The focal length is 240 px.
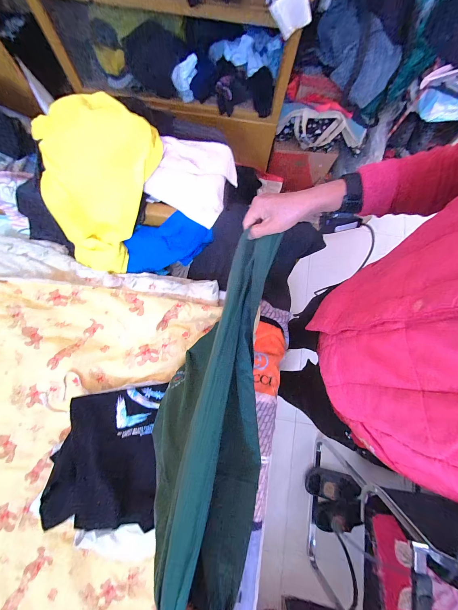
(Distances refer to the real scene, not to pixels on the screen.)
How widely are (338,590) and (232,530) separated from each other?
49.65 inches

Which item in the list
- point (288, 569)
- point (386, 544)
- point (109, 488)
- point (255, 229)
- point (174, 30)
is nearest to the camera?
point (255, 229)

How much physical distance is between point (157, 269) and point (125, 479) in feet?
1.891

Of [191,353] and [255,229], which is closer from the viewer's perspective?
[255,229]

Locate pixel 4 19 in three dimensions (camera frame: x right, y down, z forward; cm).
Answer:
(-88.6, -112.5, 94.4)

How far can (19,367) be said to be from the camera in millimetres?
677

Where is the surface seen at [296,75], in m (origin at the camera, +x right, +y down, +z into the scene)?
(0.298, -1.008, 1.069)

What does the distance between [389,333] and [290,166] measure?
129.7 centimetres

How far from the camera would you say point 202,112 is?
1014 mm

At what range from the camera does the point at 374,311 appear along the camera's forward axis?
26.9 cm

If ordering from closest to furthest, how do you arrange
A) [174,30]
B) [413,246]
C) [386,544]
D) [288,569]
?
[413,246], [386,544], [174,30], [288,569]

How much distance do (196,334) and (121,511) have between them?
0.458m

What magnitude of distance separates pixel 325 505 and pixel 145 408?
41.75 inches

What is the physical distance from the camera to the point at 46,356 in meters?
0.683

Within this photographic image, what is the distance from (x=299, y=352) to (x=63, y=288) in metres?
0.867

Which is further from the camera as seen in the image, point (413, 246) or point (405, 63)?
point (405, 63)

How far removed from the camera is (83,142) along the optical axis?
60.5cm

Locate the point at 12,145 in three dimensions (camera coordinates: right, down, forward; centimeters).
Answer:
(-69.6, -51.2, 76.2)

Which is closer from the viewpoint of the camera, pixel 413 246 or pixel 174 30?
pixel 413 246

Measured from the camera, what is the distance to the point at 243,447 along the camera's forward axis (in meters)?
0.358

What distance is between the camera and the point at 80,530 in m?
0.588

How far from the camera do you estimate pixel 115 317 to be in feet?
2.294

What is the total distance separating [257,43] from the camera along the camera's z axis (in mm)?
1011
